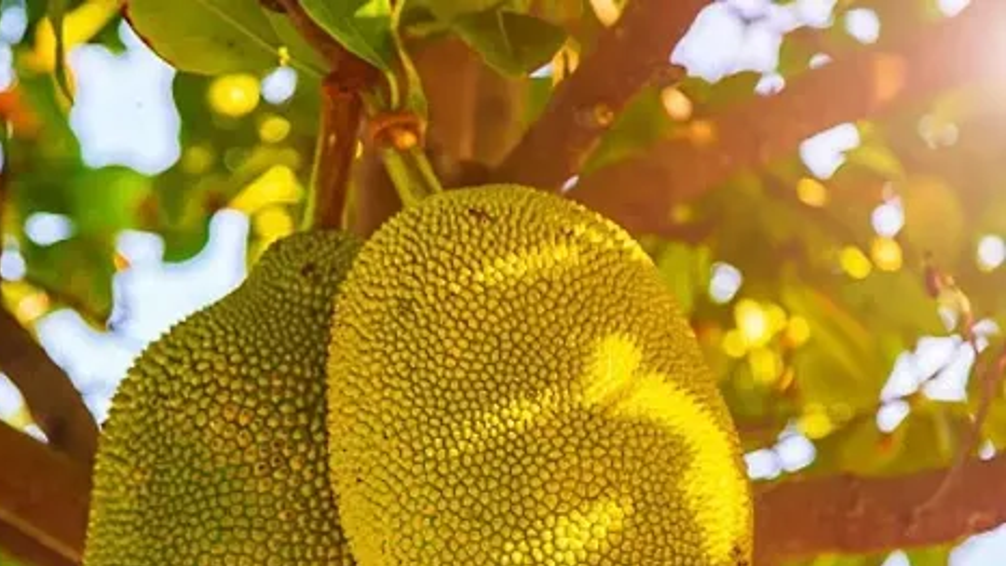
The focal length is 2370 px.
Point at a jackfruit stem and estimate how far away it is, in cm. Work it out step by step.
Pixel: (333, 154)
Opposite edges: (322, 227), (344, 81)
Size in the image = sqrt((344 - 322)**2 + (227 - 81)**2) = 148 px
True size ~ 9.0 cm
Depth = focal length * true size / size in the image = 2370 * 9.0 / 148 = 144.1 cm
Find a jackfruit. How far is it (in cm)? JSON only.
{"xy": [238, 556], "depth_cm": 131.1}
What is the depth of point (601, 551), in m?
1.191
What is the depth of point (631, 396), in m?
1.235
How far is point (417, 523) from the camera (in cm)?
121.4
